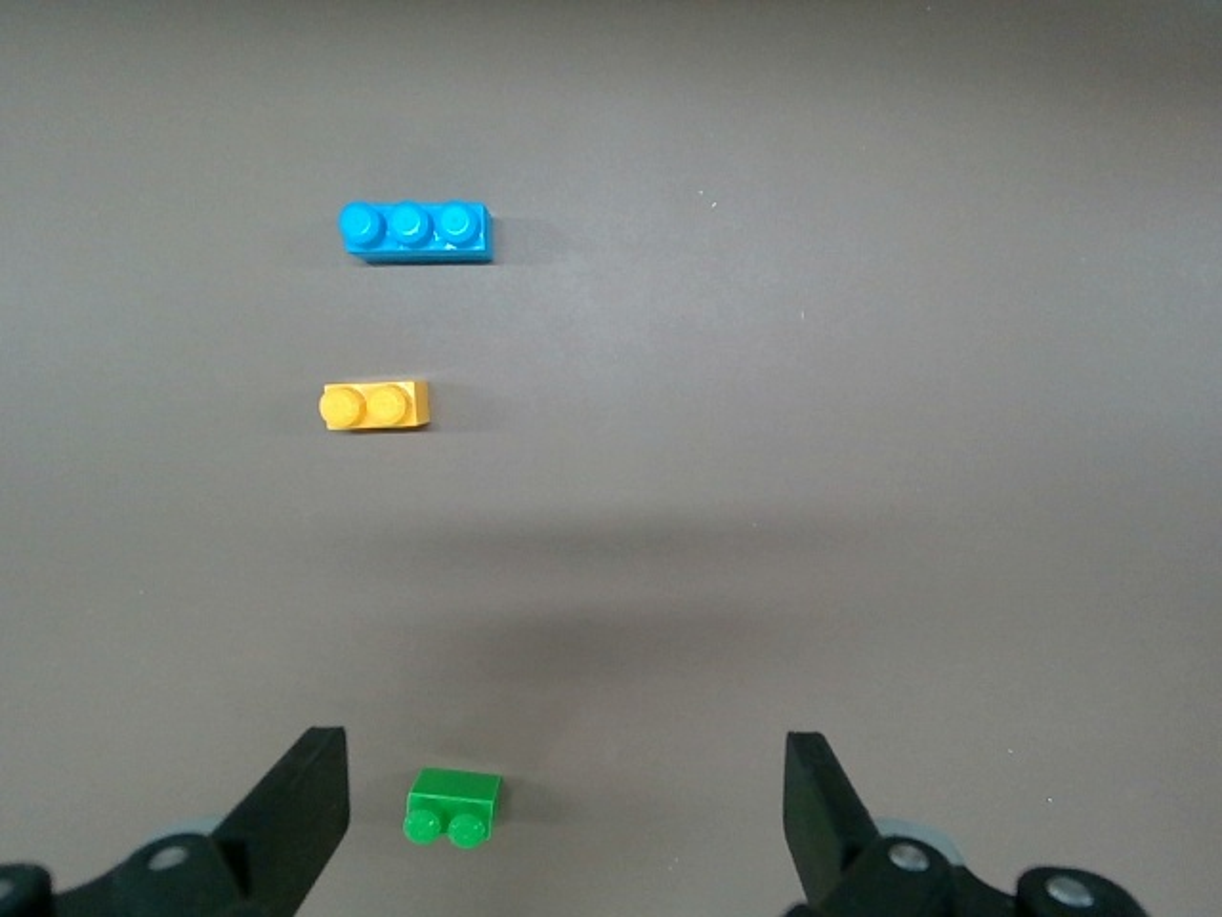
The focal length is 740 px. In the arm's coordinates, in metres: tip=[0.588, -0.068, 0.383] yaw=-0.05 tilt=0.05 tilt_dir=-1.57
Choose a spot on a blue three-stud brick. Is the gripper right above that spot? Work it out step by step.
Blue three-stud brick: at (415, 230)
Spot straight below the gripper: (602, 479)
Gap right in the picture ≈ -0.117 m
Gap up in the picture ≈ 0.175 m
Picture right, in the arm's axes = (cos(yaw), sin(yaw)) = (cos(-0.05), sin(-0.05)) = (0.999, -0.050)
Picture up, in the arm's axes = (-sin(yaw), cos(yaw)) = (0.050, 0.999)
Move = gap right * picture right + gap up * picture up = -0.117 * (0.999, -0.050) + 0.175 * (0.050, 0.999) = (-0.108, 0.181) m
New position = tip + move = (0.588, -0.068) + (-0.108, 0.181) = (0.480, 0.113) m
Length of the move = sqrt((-0.108)^2 + 0.181^2) = 0.211 m
Lined up (within 0.02 m)? 0.211 >= 0.02, so no
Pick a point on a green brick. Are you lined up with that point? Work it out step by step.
Green brick: at (455, 809)
Spot straight below the gripper: (602, 479)
Gap right in the picture ≈ -0.112 m
Gap up in the picture ≈ -0.231 m
Picture right, in the arm's axes = (cos(yaw), sin(yaw)) = (cos(-0.05), sin(-0.05)) = (0.999, -0.050)
Picture up, in the arm's axes = (-sin(yaw), cos(yaw)) = (0.050, 0.999)
Move = gap right * picture right + gap up * picture up = -0.112 * (0.999, -0.050) + (-0.231) * (0.050, 0.999) = (-0.123, -0.225) m
New position = tip + move = (0.588, -0.068) + (-0.123, -0.225) = (0.465, -0.293) m
Length of the move = sqrt((-0.123)^2 + (-0.225)^2) = 0.256 m
Lined up (within 0.02 m)? 0.256 >= 0.02, so no
